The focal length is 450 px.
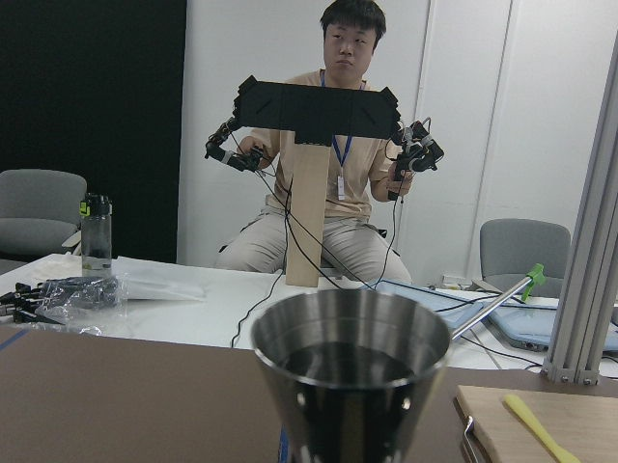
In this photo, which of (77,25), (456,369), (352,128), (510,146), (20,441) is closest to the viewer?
(20,441)

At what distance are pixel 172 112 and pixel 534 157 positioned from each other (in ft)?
6.506

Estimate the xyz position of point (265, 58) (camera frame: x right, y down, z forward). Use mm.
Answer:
(-236, -936, 2389)

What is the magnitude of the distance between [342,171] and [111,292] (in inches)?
37.30

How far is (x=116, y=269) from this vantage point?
1043 millimetres

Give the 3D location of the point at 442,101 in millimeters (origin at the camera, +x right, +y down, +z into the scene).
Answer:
(722, -718, 2434)

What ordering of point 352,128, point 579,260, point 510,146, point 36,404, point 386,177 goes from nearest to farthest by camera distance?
point 36,404, point 579,260, point 352,128, point 386,177, point 510,146

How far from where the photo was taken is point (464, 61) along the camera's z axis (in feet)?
7.834

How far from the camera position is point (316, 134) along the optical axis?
1.184 meters

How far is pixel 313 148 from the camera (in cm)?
119.4

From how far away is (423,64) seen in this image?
2382mm

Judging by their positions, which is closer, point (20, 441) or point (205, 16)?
point (20, 441)

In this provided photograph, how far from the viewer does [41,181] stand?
222.5 cm

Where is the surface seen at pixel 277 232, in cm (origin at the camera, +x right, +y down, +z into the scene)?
(-11.0, -0.4, 155.0)

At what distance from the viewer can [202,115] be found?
7.996ft

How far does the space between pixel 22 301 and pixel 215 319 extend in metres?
0.379

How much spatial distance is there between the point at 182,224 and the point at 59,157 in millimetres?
713

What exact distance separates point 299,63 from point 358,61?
0.960 meters

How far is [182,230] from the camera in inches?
100.77

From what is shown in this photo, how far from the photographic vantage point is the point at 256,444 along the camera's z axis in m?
0.463

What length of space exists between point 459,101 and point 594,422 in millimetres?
2187

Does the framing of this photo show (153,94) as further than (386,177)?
Yes

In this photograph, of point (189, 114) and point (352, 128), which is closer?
point (352, 128)
